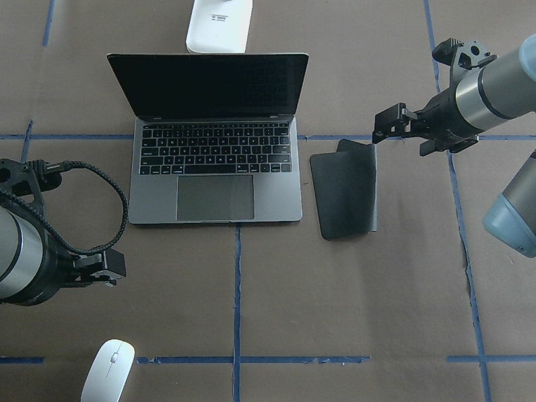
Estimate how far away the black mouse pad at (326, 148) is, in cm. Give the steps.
Endpoints: (310, 157), (342, 139)
Actual span ≈ 7.1 cm
Apparent span = √((342 − 310)² + (157 − 139)²) = 37 px
Focal length ≈ 470 px
Distance from the camera = focal length × actual span ÷ apparent span = 470 × 7.1 ÷ 37 = 90.2 cm
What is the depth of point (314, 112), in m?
0.923
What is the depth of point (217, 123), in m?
0.895
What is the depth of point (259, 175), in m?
0.858
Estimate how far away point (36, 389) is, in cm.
73.7
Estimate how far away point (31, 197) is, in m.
0.852
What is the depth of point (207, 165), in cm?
86.1
